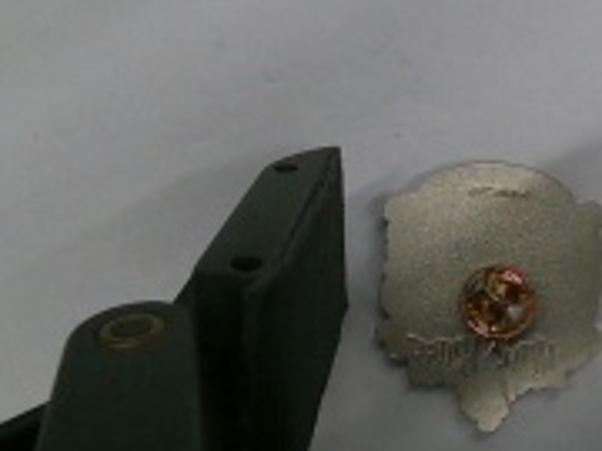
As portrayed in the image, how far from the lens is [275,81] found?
0.390 feet

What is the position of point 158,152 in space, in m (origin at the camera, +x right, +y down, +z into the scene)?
(-0.022, -0.012, 0.122)

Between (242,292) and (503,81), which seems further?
(503,81)

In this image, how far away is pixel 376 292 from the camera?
0.12m

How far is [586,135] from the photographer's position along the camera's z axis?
0.11 m

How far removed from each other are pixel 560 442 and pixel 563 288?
25 millimetres

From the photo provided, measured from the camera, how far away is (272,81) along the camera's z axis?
0.391ft

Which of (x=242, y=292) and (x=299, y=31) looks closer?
(x=242, y=292)

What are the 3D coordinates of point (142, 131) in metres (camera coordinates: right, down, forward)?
(-0.024, -0.015, 0.122)

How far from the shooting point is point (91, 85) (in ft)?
0.40

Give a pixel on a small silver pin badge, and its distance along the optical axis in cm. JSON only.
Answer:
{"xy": [493, 292], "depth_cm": 10.9}

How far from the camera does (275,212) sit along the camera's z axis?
84mm

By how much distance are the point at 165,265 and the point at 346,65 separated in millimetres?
43

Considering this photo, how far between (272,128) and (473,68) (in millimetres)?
34

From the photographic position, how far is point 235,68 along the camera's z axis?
0.12m

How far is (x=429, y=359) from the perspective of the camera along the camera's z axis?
4.46 inches
